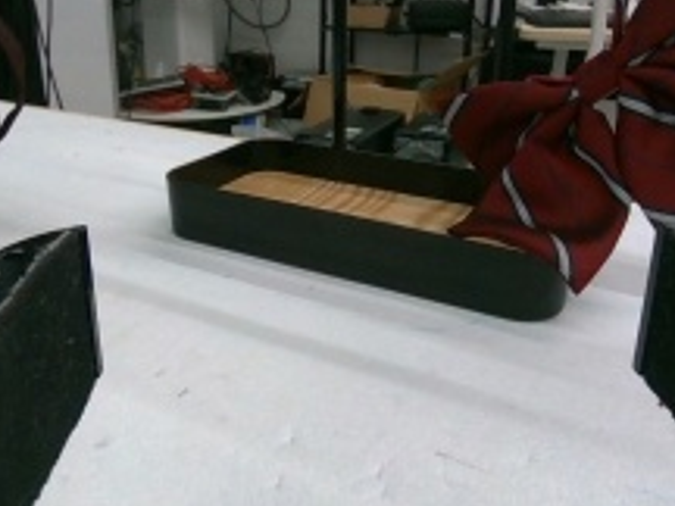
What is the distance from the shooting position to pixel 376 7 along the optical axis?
10.021ft

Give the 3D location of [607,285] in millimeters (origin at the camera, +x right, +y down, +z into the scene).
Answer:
(119, 14, 309)

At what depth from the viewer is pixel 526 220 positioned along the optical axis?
28.3 centimetres

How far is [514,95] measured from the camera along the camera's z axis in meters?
0.285

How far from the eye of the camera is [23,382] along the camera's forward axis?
73 millimetres

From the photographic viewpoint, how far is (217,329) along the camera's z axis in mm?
261

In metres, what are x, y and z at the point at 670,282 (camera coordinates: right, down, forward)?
(0.047, 0.004, 0.098)

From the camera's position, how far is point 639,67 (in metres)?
0.262

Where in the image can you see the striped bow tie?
(635, 129)

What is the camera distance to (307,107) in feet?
9.759

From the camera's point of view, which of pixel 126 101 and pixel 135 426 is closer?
pixel 135 426

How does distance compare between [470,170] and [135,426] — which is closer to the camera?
[135,426]

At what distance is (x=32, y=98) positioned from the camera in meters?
1.392

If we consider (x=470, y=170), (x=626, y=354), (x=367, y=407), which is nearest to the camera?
(x=367, y=407)

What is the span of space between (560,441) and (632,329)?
0.083m

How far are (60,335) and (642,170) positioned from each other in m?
0.244

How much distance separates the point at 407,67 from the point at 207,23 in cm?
94.4

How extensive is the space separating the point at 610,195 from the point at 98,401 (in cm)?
20.6
